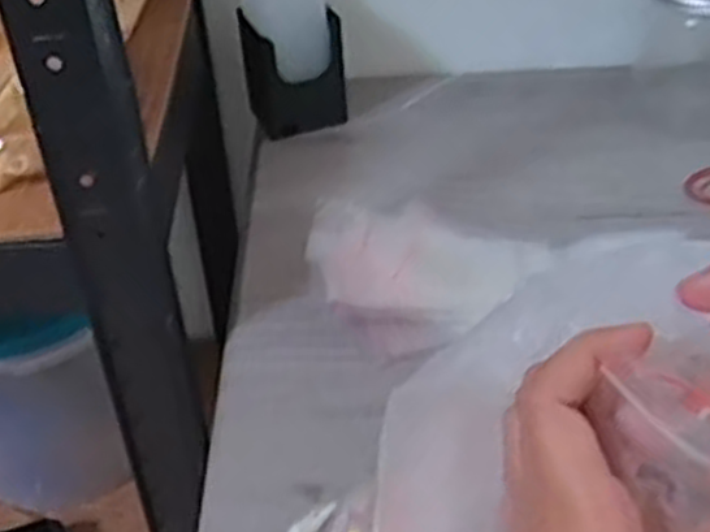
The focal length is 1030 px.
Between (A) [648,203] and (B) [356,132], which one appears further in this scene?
(B) [356,132]

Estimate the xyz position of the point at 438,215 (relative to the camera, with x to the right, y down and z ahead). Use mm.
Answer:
(49, -30, 604)

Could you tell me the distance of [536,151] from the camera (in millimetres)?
681

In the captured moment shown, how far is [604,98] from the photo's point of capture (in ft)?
2.40

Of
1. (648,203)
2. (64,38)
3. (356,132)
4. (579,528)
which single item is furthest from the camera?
(356,132)

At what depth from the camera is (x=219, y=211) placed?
0.84 m

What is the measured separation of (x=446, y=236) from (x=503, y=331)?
0.818ft

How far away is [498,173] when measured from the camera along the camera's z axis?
660 mm

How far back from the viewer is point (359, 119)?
74.5 centimetres

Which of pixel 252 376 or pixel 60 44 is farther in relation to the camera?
pixel 252 376

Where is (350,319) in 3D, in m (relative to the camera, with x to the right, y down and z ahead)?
(-0.002, 0.028, 0.547)

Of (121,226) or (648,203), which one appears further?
(648,203)

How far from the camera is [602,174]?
65.5cm

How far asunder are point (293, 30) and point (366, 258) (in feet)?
0.73

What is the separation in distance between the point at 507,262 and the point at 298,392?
137mm

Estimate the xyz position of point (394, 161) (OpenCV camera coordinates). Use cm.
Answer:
(2.6, -6.8, 66.8)

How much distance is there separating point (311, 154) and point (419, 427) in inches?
15.63

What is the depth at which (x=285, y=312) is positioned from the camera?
571 mm

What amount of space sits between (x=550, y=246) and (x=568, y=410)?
0.33 metres

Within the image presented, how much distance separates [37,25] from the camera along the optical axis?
1.372ft

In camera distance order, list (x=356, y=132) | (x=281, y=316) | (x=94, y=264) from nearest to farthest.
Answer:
(x=94, y=264) < (x=281, y=316) < (x=356, y=132)

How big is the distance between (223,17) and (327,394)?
0.37m

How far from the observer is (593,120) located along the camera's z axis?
2.334 ft
